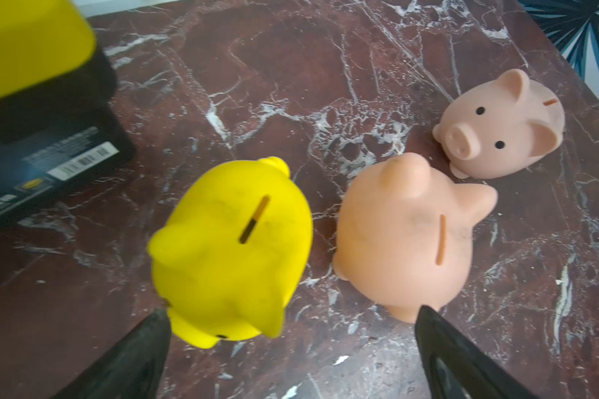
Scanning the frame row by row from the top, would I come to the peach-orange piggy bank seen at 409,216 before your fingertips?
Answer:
yes
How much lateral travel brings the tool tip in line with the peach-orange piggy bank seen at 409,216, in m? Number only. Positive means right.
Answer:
0.084
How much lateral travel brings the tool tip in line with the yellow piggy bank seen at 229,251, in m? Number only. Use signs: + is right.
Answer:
-0.034
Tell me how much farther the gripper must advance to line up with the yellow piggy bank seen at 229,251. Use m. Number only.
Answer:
0.042
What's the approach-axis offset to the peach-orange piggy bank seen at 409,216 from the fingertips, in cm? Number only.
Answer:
8.3
